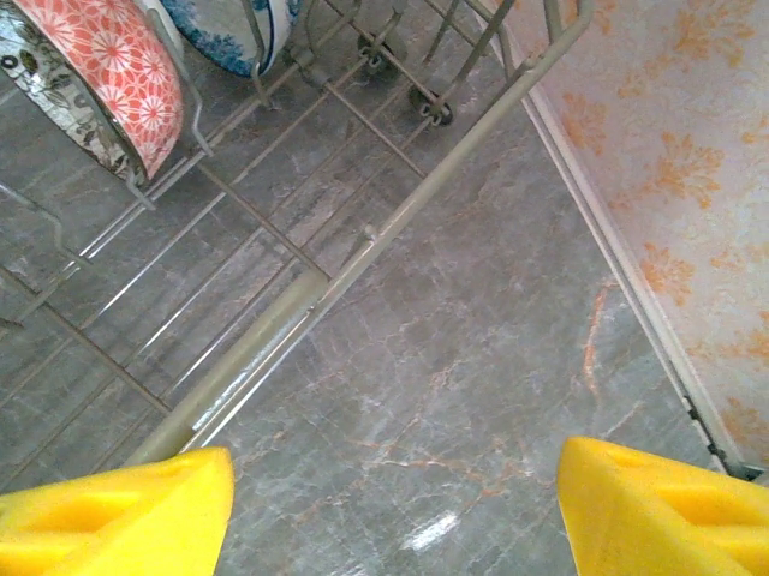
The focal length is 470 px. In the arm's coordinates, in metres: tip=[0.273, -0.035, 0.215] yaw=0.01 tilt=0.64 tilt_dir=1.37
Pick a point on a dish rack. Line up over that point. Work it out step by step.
Dish rack: pixel (284, 317)
Where the gripper would land: (340, 394)
Error right in the picture ≈ -0.025 m
Error up in the picture ≈ 0.032 m
Picture right, in the arm's axes = (cos(yaw), sin(yaw)) = (cos(0.01), sin(0.01)) = (1.000, 0.010)
Picture up, in the arm's axes = (-sin(yaw), cos(yaw)) = (-0.010, 1.000)
Move = error right · picture right + error up · picture up = -0.025 · (1.000, 0.010) + 0.032 · (-0.010, 1.000) = (-0.025, 0.032) m
Goal = tip + move = (0.273, -0.035) + (-0.025, 0.032) = (0.248, -0.003) m
Distance to move = √((-0.025)² + 0.032²) = 0.041 m
Lined up before the move (within 0.02 m)? 0.041 ≥ 0.02, so no
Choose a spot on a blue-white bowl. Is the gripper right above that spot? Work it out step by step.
Blue-white bowl: pixel (214, 24)
Where the gripper would land: (340, 394)
Error right in the picture ≈ -0.079 m
Error up in the picture ≈ 0.212 m
Picture right, in the arm's axes = (cos(yaw), sin(yaw)) = (cos(0.01), sin(0.01)) = (1.000, 0.010)
Picture up, in the arm's axes = (-sin(yaw), cos(yaw)) = (-0.010, 1.000)
Move = error right · picture right + error up · picture up = -0.079 · (1.000, 0.010) + 0.212 · (-0.010, 1.000) = (-0.081, 0.211) m
Goal = tip + move = (0.273, -0.035) + (-0.081, 0.211) = (0.192, 0.176) m
Distance to move = √((-0.081)² + 0.211²) = 0.226 m
Lined up (within 0.02 m)? 0.226 ≥ 0.02, so no
